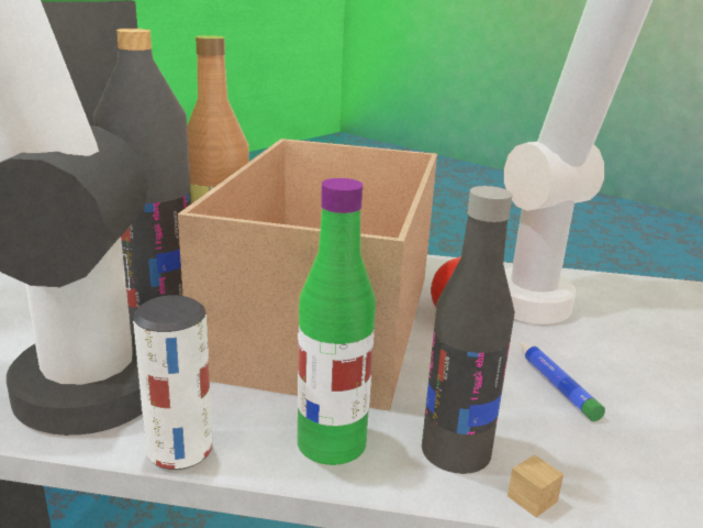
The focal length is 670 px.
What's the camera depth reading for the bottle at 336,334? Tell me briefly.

Depth: 49.8 cm.

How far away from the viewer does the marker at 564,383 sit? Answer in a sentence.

It's about 64.7 cm away.

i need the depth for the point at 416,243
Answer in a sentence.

It's 68.4 cm away.

